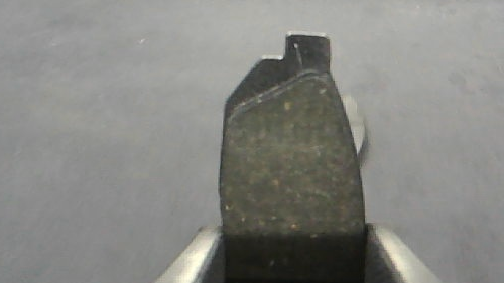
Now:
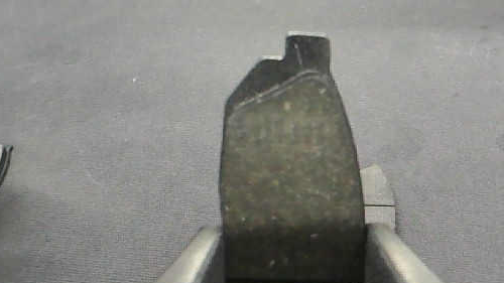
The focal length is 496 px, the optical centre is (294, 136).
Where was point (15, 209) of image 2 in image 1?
[50, 137]
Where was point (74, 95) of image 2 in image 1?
[91, 53]
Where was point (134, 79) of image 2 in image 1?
[142, 40]
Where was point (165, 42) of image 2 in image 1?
[167, 12]
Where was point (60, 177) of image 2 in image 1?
[86, 113]
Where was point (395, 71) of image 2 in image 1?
[365, 28]
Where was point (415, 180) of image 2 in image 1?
[381, 107]
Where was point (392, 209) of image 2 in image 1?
[362, 125]
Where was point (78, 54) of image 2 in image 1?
[91, 23]
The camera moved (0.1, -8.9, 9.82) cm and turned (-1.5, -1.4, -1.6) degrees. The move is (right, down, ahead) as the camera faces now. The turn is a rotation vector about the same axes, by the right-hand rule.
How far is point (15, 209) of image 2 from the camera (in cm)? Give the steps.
Same point in image 1: (50, 137)
Lens distortion: small
With the camera's turn undone = (50, 137) rotated by (1.5, 1.4, 1.6) degrees = (65, 118)
Parallax in y = 118 - 209 = -91 px
Pixels from centre = 118 - 136 = -18 px
Depth = (focal length · move down - pixels from centre · move ahead) / parallax = (496 · (-8.9) - (-18) · 9.82) / (-91) = (-4414.4 - (-176.76)) / (-91) = -4237.64 / (-91) = 46.6 cm
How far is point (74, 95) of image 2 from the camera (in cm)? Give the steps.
Same point in image 1: (91, 53)
Lens distortion: small
With the camera's turn undone = (91, 53) rotated by (1.5, 1.4, 1.6) degrees = (107, 35)
Parallax in y = 35 - 95 = -60 px
Pixels from centre = 35 - 136 = -101 px
Depth = (focal length · move down - pixels from centre · move ahead) / parallax = (496 · (-8.9) - (-101) · 9.82) / (-60) = (-4414.4 - (-991.82)) / (-60) = -3422.58 / (-60) = 57.0 cm
